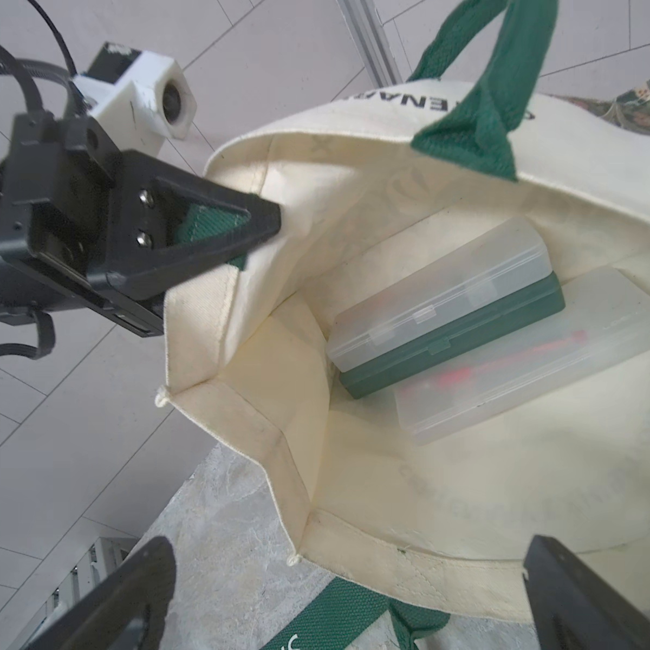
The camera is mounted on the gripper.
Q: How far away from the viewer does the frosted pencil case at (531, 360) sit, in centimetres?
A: 28.1 centimetres
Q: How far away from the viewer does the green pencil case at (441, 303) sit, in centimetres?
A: 29.4 centimetres
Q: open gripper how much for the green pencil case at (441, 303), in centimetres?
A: 7.7 centimetres
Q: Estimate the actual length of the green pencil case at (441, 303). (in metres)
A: 0.191 metres
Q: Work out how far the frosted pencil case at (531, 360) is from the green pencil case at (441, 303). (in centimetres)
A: 8.0 centimetres
